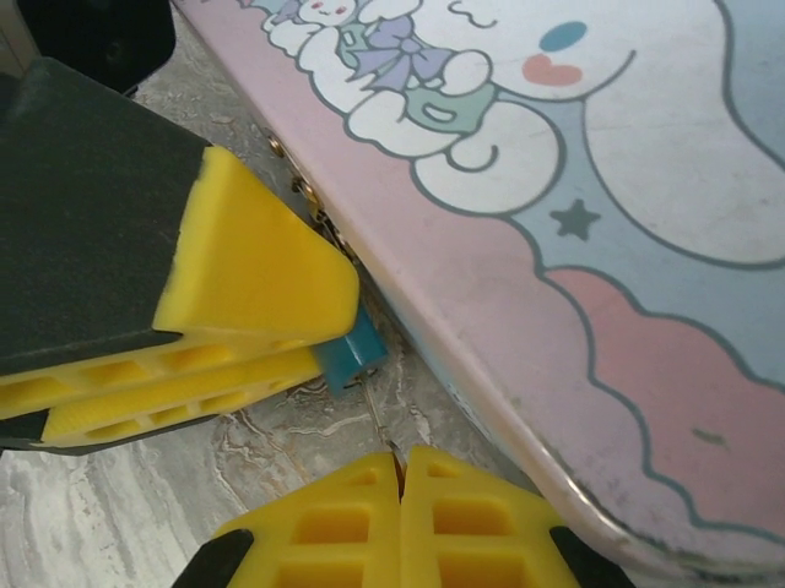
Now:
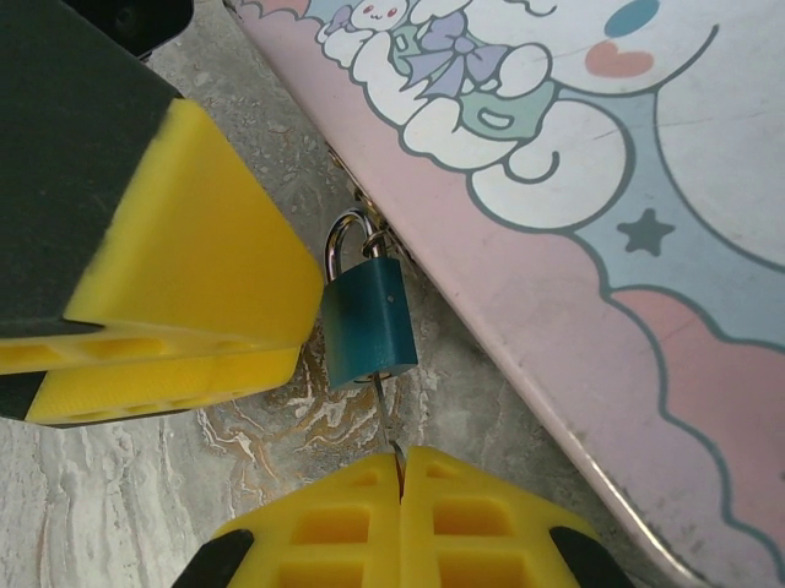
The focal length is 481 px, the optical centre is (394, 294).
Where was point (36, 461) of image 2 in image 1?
out of view
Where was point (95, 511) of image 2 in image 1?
[58, 503]
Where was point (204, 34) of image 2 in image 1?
hidden
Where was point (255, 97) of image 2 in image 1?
[194, 92]
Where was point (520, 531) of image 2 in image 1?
on the gripper
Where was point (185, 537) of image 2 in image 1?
[168, 507]
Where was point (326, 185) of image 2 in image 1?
[279, 167]
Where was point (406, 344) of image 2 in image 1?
moved
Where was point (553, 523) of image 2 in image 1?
on the gripper
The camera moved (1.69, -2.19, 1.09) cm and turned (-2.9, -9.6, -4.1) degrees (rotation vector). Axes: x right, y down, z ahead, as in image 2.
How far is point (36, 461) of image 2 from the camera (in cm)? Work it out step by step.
Same point in image 1: out of view, so can't triangulate
Depth by eye ~ 18.5 cm
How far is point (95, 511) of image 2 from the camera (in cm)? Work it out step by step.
Same point in image 1: (58, 503)
Lens distortion: small
Corrected for the turn = (58, 503) rotated by (2.9, 9.6, 4.1) degrees = (160, 438)
Shift in y = 438 - 511 = -73 px
Pixels from centre = 438 - 294 = 144 px
Depth = (focal length * move down - pixels from centre * move ahead) / shift = (481 * (-2.19) - 144 * 1.09) / (-73) = (-1053.39 - 156.96) / (-73) = -1210.35 / (-73) = 16.6 cm
